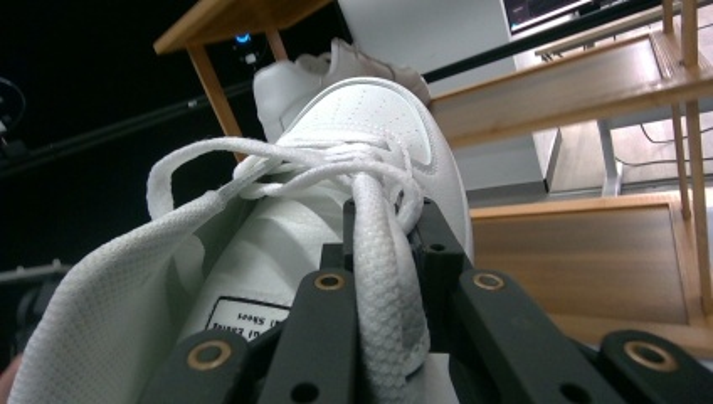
depth of the spot at 607,95 (centimeters): 22.6
camera proximity the spot at 523,19 vs the spot at 538,234: spot at 538,234
measured depth of the spot at 485,47 (centimeters): 168.6
